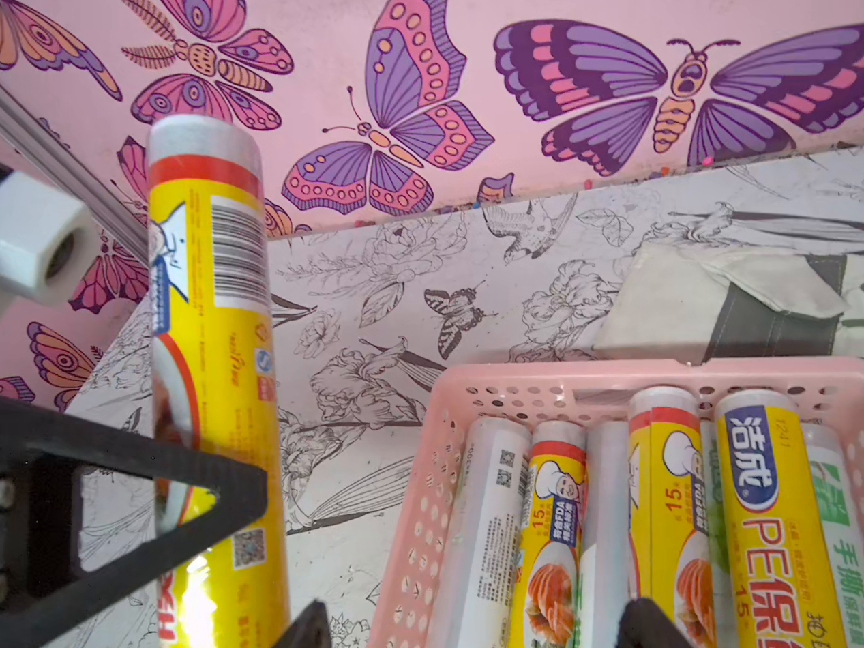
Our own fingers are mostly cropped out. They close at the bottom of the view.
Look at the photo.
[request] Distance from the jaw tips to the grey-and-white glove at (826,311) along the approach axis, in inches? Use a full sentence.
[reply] Looking down the gripper's axis, the fingertips are behind the grey-and-white glove at (826,311) by 10.0 in.
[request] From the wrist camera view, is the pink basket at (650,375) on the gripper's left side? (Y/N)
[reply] N
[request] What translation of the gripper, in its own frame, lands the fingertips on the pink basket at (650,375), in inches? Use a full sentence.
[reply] Using the gripper's own axes, the move from the fingertips to the pink basket at (650,375) is 4.0 in right, 1.6 in down and 7.1 in forward.
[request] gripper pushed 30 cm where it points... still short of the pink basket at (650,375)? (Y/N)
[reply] N
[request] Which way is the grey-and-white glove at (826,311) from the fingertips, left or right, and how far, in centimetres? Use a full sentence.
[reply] Compared with the fingertips, the grey-and-white glove at (826,311) sits off to the side by 25.0 cm right.
